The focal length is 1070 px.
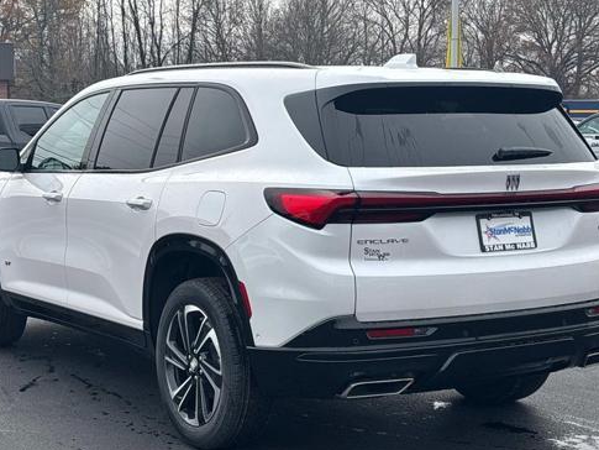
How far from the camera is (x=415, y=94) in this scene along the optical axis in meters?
4.72

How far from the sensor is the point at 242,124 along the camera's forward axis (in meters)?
4.95

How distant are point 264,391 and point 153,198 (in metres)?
1.20

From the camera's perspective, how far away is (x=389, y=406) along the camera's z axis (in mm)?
5966

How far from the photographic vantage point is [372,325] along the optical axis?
4358 millimetres

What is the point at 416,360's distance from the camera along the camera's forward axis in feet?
14.5

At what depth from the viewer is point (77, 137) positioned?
6.30 m

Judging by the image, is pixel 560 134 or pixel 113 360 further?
pixel 113 360

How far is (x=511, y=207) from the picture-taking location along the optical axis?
468cm

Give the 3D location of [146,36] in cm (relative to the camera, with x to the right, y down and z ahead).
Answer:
(-836, -1028, 5840)

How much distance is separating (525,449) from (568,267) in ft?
3.14

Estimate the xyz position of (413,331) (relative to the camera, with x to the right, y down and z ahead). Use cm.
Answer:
(47, 44, 443)

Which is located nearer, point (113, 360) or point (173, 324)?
point (173, 324)

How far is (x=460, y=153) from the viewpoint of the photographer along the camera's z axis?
464 centimetres

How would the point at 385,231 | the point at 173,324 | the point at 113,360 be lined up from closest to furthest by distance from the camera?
the point at 385,231, the point at 173,324, the point at 113,360

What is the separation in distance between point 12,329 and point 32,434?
215cm

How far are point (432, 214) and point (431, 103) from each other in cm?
56

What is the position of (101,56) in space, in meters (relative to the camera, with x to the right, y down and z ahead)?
(-10.84, -9.24, 58.63)

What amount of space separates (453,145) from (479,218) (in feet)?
1.11

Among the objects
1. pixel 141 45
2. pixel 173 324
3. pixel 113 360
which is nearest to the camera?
pixel 173 324

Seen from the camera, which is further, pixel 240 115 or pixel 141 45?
pixel 141 45

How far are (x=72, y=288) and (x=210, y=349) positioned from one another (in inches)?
57.9

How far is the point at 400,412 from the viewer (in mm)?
5826
